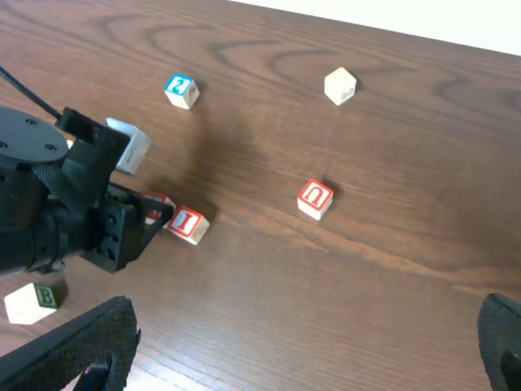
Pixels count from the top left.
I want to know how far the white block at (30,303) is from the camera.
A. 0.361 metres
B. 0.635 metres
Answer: A. 0.361 metres
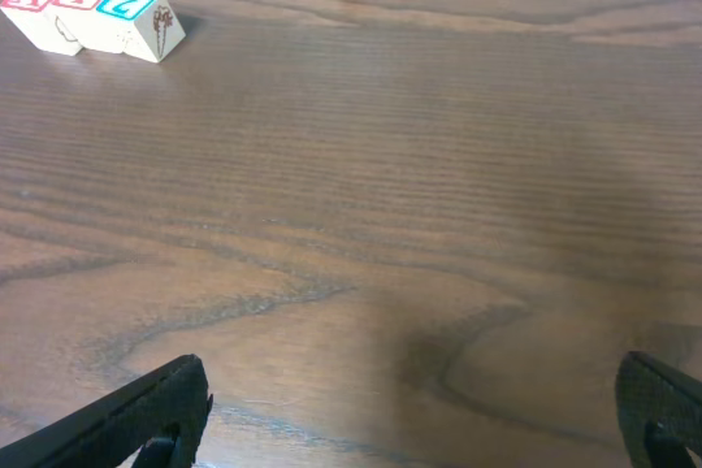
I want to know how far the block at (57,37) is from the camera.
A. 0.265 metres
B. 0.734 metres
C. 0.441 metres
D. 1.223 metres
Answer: A. 0.265 metres
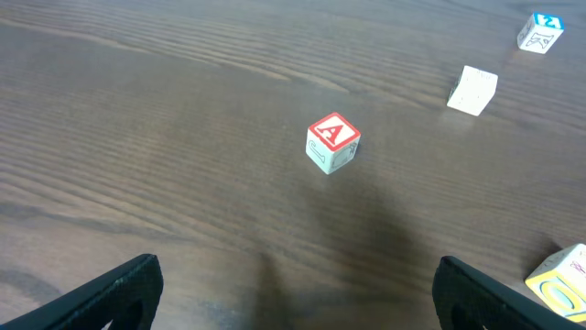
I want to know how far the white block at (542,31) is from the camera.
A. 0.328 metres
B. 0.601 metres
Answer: A. 0.328 metres
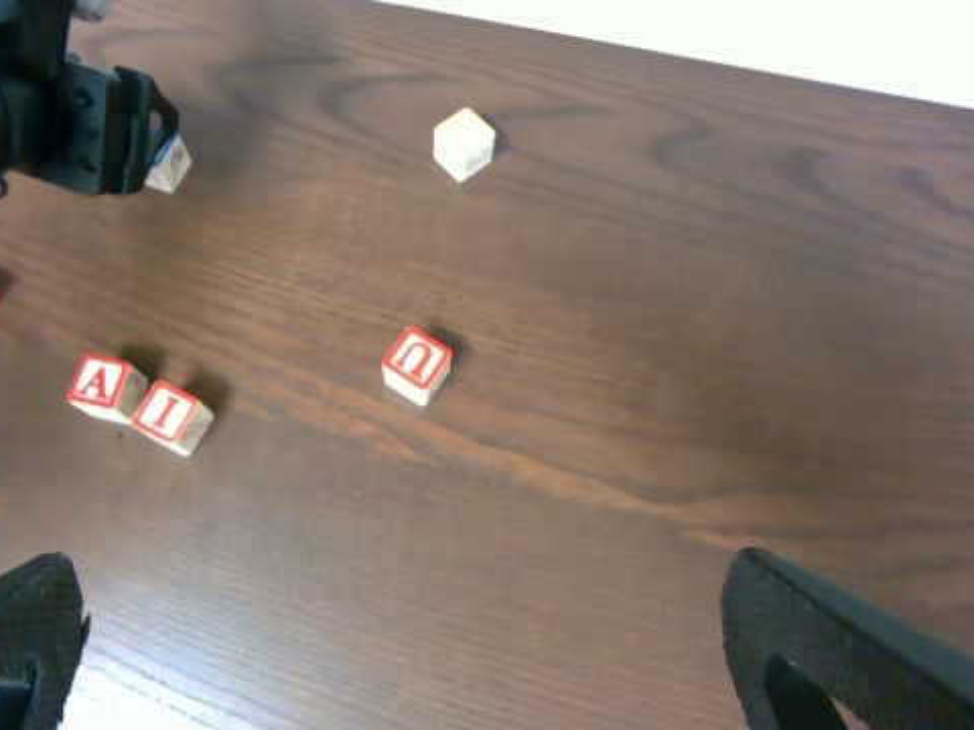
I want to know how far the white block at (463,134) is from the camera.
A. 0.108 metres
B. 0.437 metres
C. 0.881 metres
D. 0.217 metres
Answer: B. 0.437 metres
